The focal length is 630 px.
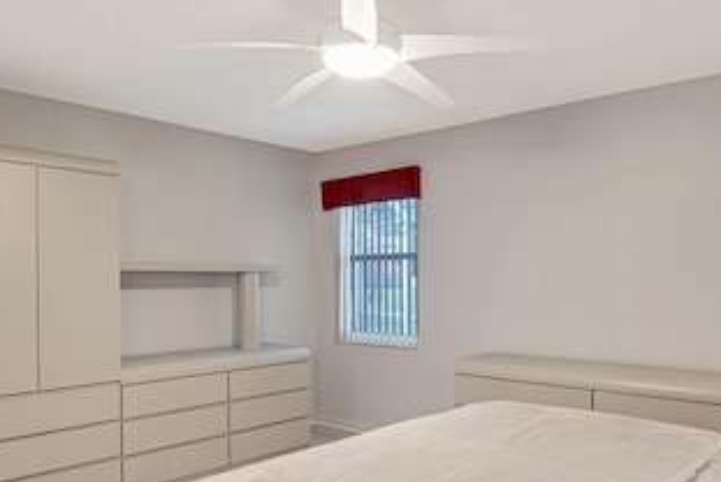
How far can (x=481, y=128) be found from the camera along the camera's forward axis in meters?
4.57

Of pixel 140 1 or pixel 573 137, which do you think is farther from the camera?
pixel 573 137

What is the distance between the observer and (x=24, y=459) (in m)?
3.33

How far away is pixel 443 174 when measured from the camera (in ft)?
15.6

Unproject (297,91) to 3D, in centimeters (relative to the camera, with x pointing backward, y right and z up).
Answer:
(-288, -27, 64)

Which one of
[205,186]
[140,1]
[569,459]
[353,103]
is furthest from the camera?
[205,186]

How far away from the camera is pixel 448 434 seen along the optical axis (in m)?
2.40

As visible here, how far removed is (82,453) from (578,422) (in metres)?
2.73

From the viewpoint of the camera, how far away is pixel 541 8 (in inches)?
107

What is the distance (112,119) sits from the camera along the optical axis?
174 inches

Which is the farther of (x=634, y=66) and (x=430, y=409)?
(x=430, y=409)

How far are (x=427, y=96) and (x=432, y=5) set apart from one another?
38 centimetres

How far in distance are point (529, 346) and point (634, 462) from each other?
221 cm

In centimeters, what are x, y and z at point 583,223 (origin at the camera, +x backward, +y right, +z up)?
(-402, 142, 10)

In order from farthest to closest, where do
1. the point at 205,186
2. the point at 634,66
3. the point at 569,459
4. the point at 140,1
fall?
the point at 205,186, the point at 634,66, the point at 140,1, the point at 569,459

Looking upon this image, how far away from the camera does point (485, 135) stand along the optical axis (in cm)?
455

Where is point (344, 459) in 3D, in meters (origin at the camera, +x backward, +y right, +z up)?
(-2.07, -0.05, -0.74)

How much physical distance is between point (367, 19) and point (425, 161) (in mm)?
2738

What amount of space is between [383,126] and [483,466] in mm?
3134

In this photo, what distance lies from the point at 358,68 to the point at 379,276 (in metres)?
2.90

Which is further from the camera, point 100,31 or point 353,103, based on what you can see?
point 353,103

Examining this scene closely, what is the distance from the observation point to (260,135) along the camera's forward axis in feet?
16.5

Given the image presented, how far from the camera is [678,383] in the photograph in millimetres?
3202
